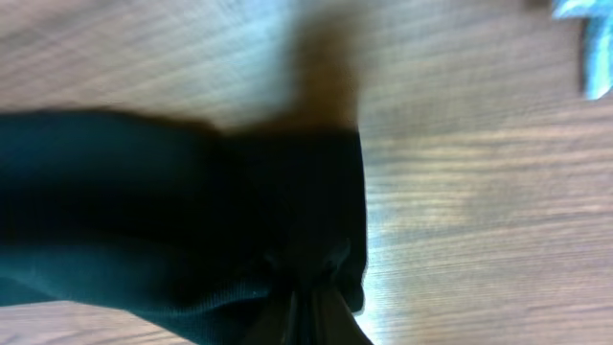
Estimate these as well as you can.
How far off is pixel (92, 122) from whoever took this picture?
Roughly 18.6 cm from the viewpoint.
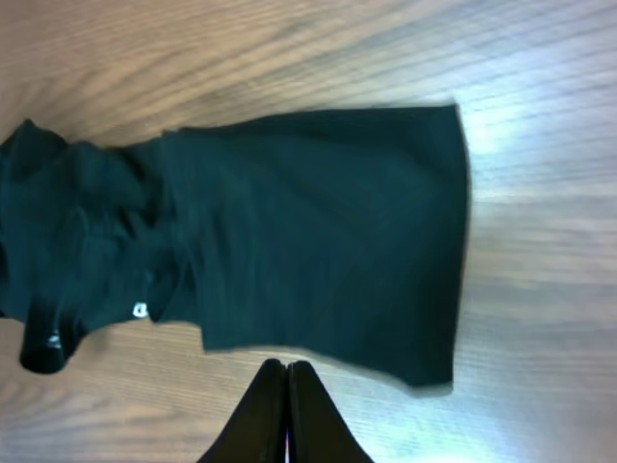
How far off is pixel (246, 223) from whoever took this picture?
Roughly 28.7 cm from the viewpoint.
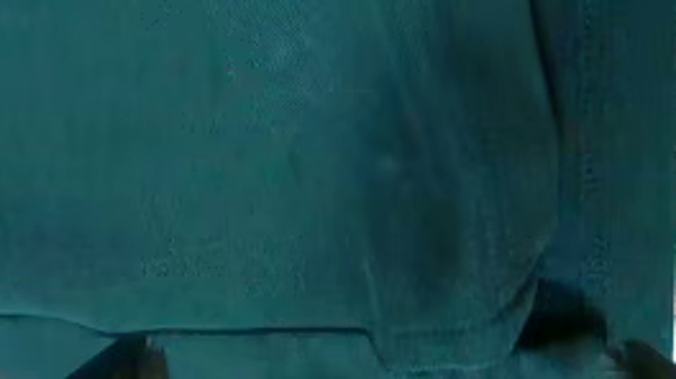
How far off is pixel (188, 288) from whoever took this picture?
Roughly 21.0 cm from the viewpoint.
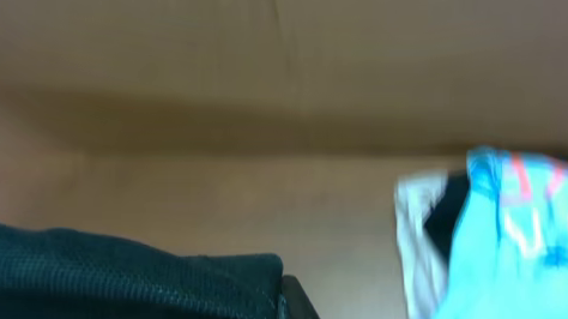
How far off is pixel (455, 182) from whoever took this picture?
Roughly 36.2 cm from the viewpoint.
